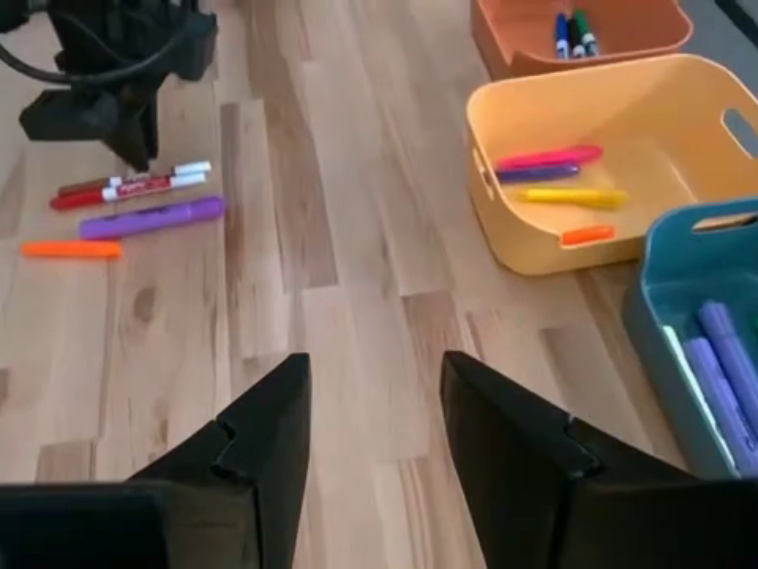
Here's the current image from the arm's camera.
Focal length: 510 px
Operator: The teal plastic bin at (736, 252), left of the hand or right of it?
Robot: right
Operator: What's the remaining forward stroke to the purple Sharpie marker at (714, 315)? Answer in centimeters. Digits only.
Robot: 22.2
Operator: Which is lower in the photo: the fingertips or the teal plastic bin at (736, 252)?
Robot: the fingertips
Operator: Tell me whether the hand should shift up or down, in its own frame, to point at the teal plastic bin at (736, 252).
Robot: down
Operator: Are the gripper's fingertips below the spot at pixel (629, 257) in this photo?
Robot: yes
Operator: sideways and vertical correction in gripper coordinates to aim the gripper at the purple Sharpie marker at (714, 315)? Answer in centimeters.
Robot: 25.1 right and 8.6 down
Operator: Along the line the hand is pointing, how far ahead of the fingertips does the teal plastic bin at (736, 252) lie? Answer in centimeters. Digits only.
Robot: 24.8
